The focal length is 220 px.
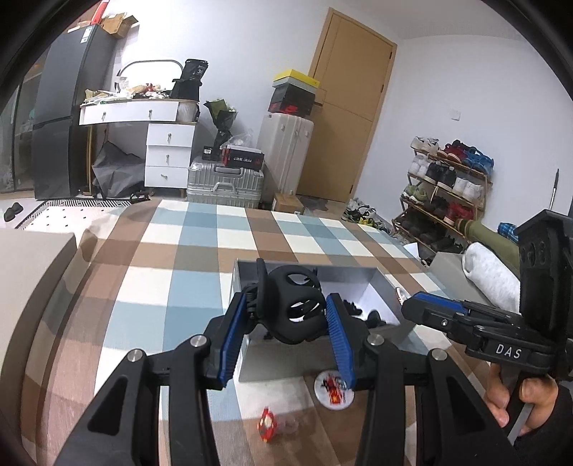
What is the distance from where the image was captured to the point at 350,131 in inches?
80.07

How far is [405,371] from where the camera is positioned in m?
0.063

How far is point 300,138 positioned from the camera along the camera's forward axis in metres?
1.452

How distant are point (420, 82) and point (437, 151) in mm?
1019

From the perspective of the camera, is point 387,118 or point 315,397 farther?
point 387,118

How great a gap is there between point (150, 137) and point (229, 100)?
75.2 centimetres

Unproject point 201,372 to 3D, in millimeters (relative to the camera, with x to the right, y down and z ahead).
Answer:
(-30, 44, 64)

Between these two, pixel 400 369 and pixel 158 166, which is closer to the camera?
pixel 400 369

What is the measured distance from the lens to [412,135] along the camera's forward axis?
5.429ft

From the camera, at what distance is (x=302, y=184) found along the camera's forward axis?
7.236 feet

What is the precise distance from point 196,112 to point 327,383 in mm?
1660

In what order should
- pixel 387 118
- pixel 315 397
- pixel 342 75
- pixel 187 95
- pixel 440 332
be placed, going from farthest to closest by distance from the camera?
pixel 387 118
pixel 342 75
pixel 187 95
pixel 440 332
pixel 315 397

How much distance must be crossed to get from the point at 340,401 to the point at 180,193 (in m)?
1.623

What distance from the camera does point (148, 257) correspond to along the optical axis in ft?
0.868

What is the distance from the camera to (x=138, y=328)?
0.170 m

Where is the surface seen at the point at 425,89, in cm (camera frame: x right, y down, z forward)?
(132.4, -148.7, 140.2)

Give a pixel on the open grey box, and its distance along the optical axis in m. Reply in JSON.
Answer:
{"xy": [385, 290], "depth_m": 0.251}

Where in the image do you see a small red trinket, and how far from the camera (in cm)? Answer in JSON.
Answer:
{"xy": [267, 423], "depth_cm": 12.1}

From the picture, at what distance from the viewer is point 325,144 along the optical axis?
2.040 metres
